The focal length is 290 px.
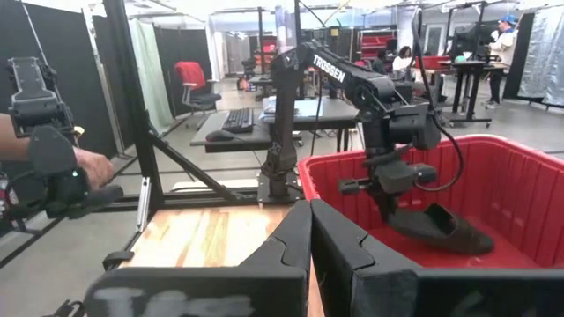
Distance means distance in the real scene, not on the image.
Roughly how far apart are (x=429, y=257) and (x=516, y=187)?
0.22 m

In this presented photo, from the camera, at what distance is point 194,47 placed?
191.28 inches

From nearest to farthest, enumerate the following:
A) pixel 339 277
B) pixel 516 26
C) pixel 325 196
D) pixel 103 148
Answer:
pixel 339 277, pixel 325 196, pixel 103 148, pixel 516 26

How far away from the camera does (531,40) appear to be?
3925mm

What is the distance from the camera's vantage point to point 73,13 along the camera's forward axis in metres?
3.04

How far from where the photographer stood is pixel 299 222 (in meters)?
0.08

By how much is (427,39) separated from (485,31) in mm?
845

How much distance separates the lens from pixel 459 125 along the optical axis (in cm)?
423.9

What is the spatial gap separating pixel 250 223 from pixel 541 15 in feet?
16.74

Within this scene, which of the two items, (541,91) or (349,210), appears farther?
(541,91)

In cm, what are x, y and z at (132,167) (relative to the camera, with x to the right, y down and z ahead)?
(-191.8, 10.1, 363.8)

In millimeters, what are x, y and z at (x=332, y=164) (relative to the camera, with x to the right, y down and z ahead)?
(109, 9, 620)

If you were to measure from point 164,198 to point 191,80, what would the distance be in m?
4.35

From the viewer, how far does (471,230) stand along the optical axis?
0.57m

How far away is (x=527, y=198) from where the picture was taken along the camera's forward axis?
546 mm

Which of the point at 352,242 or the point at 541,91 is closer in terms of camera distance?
the point at 352,242

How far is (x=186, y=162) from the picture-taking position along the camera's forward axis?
0.82 meters

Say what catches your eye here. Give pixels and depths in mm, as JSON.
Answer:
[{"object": "held slide", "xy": [441, 228], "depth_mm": 575}]
